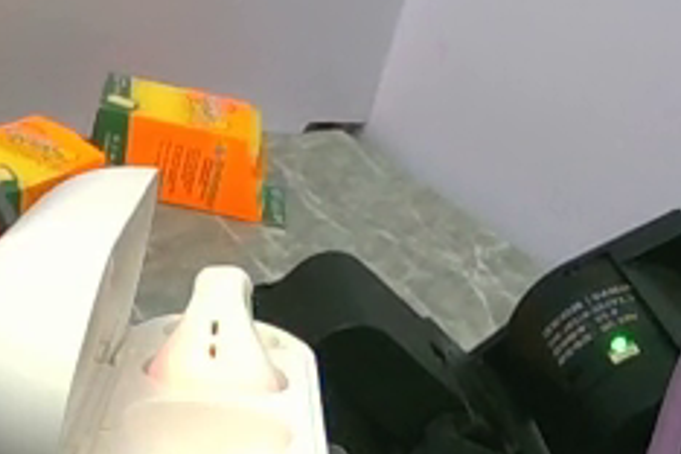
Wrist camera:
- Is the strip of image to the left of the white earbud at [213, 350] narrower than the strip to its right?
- Yes
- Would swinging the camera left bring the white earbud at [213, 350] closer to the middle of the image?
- Yes
